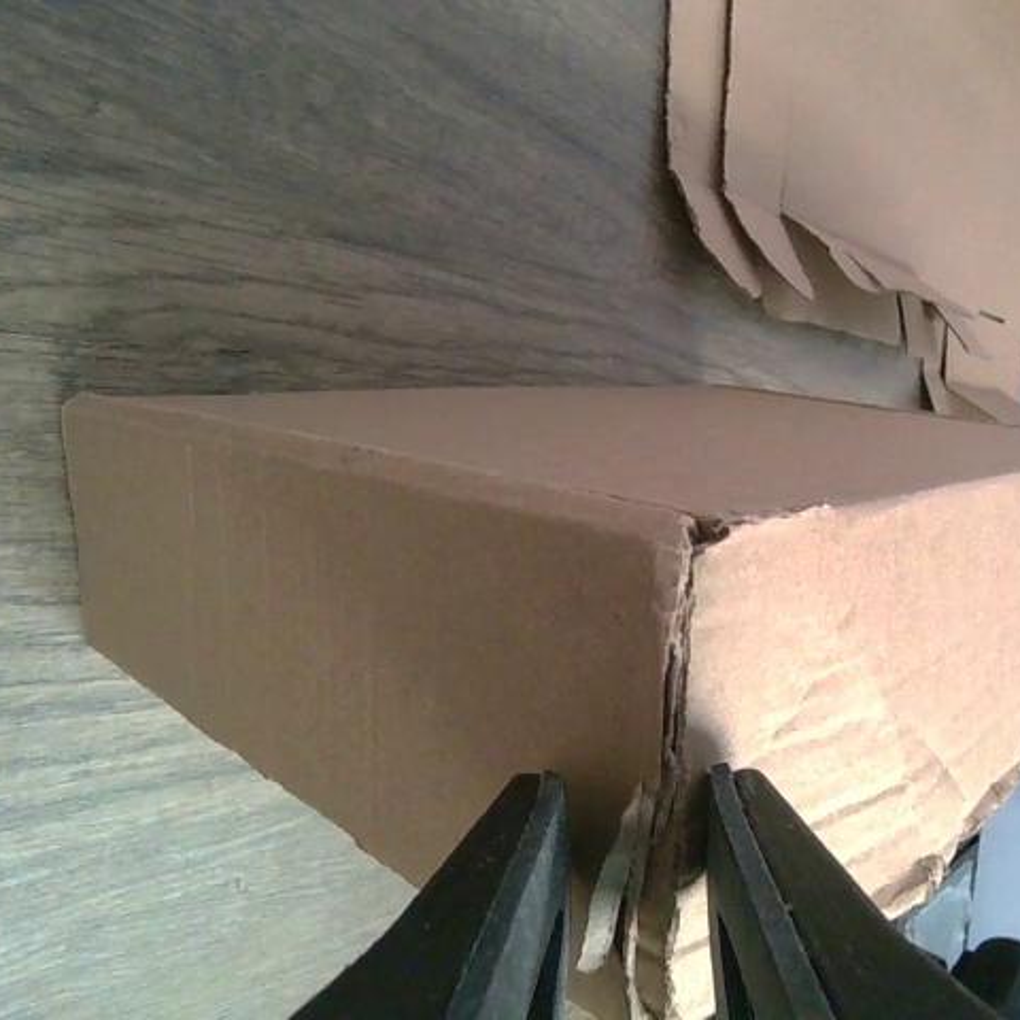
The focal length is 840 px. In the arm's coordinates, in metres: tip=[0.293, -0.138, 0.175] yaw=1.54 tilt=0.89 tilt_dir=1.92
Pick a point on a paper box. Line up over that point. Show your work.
Paper box: pixel (417, 596)
Spot straight below the gripper: (636, 820)
Gap right in the picture ≈ -0.005 m
Gap up in the picture ≈ 0.022 m
Picture right, in the arm's axes = (cos(yaw), sin(yaw)) = (cos(1.54), sin(1.54)) = (0.031, 1.000)
Picture up, in the arm's axes = (-sin(yaw), cos(yaw)) = (-1.000, 0.031)
Move = gap right · picture right + gap up · picture up = -0.005 · (0.031, 1.000) + 0.022 · (-1.000, 0.031) = (-0.022, -0.004) m
Target = tip + move = (0.293, -0.138) + (-0.022, -0.004) = (0.271, -0.142) m
Distance to move = √((-0.022)² + (-0.004)²) = 0.022 m
Already lined up (within 0.02 m)? 0.022 ≥ 0.02, so no
